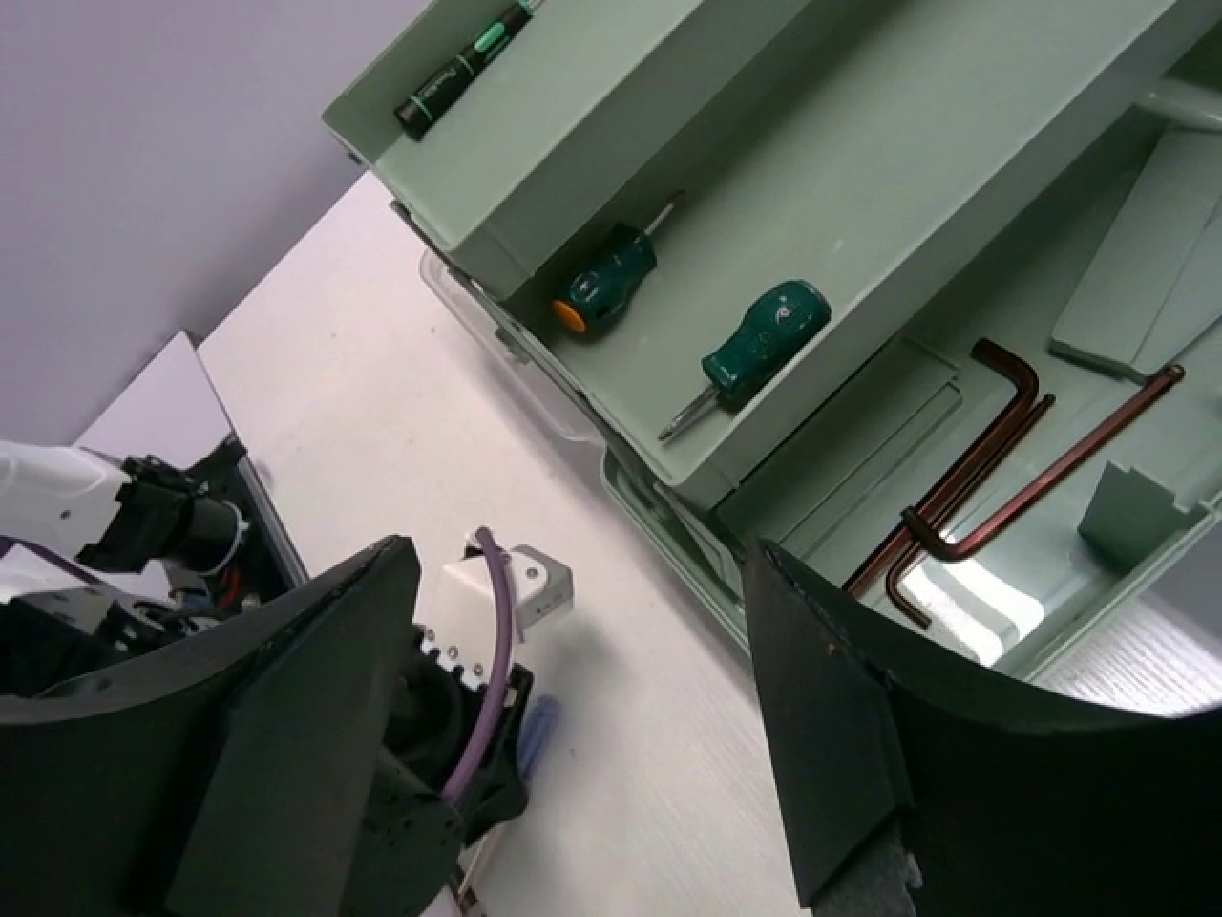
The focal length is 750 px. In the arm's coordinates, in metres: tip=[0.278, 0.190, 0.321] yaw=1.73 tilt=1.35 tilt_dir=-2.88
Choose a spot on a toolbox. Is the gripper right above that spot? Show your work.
Toolbox: at (951, 163)
Where the gripper would land: (829, 725)
Error right in the image ≈ 0.104 m
Error up in the image ≈ 0.230 m
Image right, in the arm's axes = (cos(yaw), sin(yaw)) = (cos(1.73), sin(1.73)) = (-0.159, 0.987)
Image up, in the arm's axes = (-sin(yaw), cos(yaw)) = (-0.987, -0.159)
Move = error right × image right + error up × image up = 0.104 × (-0.159, 0.987) + 0.230 × (-0.987, -0.159) = (-0.244, 0.066) m
New position = tip + move = (0.278, 0.190) + (-0.244, 0.066) = (0.034, 0.256) m
Length of the move = √((-0.244)² + 0.066²) = 0.253 m
Lined up (within 0.02 m)? 0.253 ≥ 0.02, so no
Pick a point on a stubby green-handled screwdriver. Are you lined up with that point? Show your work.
Stubby green-handled screwdriver: at (791, 314)
Where the gripper would land: (829, 725)
Error right in the image ≈ 0.026 m, ignoring height (the point only appears left of the landing spot because of the viewpoint)
Error up in the image ≈ 0.154 m
Image right, in the arm's axes = (cos(yaw), sin(yaw)) = (cos(1.73), sin(1.73)) = (-0.159, 0.987)
Image up, in the arm's axes = (-sin(yaw), cos(yaw)) = (-0.987, -0.159)
Move = error right × image right + error up × image up = 0.026 × (-0.159, 0.987) + 0.154 × (-0.987, -0.159) = (-0.156, 0.001) m
New position = tip + move = (0.278, 0.190) + (-0.156, 0.001) = (0.122, 0.191) m
Length of the move = √((-0.156)² + 0.001²) = 0.156 m
Lined up (within 0.02 m)? 0.156 ≥ 0.02, so no
